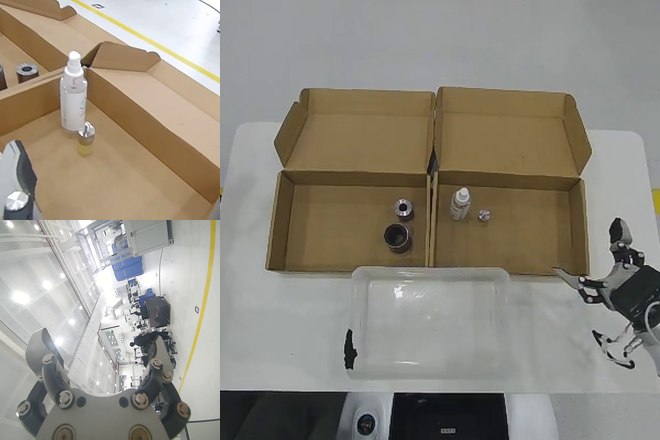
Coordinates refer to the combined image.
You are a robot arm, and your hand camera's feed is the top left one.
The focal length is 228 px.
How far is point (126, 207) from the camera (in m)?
0.327
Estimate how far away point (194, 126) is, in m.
0.421
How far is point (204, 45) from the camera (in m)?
2.487
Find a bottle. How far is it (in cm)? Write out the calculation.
Pixel: (72, 98)
Edges: (59, 91), (86, 91)
Apparent size = 86 - 59 = 27 px
True size: about 4.0 cm
Distance = focal length * true size / apparent size = 228 * 4.0 / 27 = 33.8 cm
